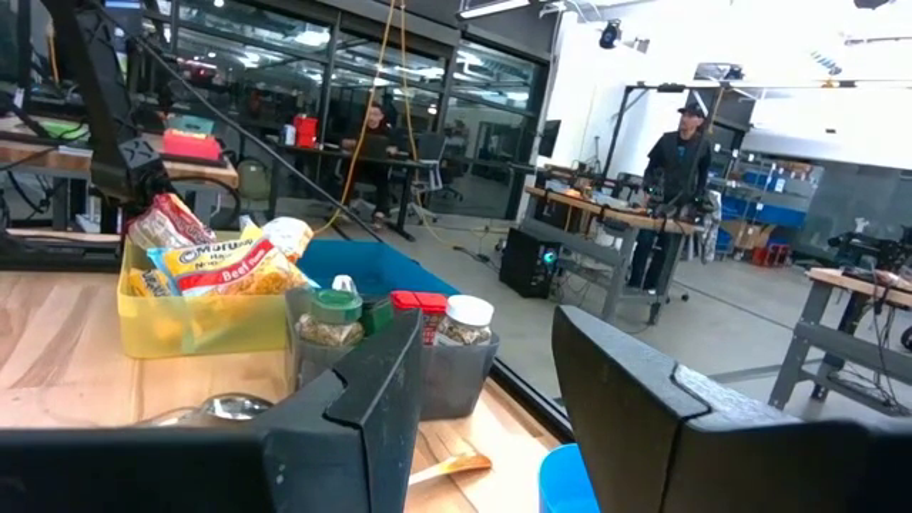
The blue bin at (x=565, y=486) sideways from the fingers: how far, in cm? 7.2 cm right, more or less.
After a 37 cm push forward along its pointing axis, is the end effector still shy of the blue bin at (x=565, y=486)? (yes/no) no
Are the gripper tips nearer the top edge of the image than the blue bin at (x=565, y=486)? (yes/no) Yes.
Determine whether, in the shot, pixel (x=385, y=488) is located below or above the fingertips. In the shot, pixel (x=385, y=488) is below the fingertips.
